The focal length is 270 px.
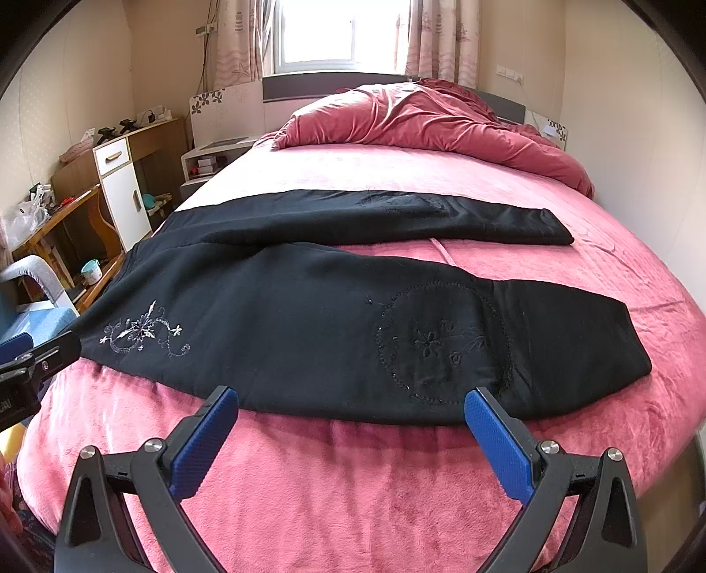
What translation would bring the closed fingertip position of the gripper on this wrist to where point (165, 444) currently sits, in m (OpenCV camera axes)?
(-0.060, 0.007, -0.064)

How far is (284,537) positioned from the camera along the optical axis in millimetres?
131

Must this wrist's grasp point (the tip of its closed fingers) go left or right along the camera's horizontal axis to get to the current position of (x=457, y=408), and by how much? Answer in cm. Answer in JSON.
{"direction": "right", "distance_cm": 8.5}

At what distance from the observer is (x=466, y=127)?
0.881 metres

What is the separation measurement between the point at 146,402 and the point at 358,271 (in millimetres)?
257

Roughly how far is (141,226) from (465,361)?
1696mm

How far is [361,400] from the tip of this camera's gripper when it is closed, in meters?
0.083

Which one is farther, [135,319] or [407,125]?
[407,125]

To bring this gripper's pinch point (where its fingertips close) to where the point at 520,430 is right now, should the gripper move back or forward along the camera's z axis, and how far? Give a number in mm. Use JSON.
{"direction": "back", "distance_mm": 54}

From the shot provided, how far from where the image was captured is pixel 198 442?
0.073 m

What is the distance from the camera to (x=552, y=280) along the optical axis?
0.327 m

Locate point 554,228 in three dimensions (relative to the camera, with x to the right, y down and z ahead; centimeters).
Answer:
(40.4, -15.7, 41.4)

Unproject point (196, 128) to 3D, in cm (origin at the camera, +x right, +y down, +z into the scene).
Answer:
(-104.8, -123.1, 135.2)

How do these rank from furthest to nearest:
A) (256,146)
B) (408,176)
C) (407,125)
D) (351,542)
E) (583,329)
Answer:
(256,146) → (407,125) → (408,176) → (583,329) → (351,542)

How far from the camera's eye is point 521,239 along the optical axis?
0.389 meters

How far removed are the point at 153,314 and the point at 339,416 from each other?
0.776ft

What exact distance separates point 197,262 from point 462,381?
1.037 ft

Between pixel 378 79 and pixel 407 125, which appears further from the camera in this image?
pixel 378 79

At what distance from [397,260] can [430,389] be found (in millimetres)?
150

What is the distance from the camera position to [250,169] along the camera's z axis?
69.0 centimetres

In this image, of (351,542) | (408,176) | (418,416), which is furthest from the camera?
(408,176)

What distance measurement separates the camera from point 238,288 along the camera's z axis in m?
0.282

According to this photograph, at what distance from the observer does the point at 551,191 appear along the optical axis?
748 mm

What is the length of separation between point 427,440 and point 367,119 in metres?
1.078

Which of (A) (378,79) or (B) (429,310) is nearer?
(B) (429,310)

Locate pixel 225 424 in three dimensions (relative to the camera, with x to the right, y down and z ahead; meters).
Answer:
(-0.051, 0.047, 0.096)

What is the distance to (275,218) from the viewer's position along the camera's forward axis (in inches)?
13.24
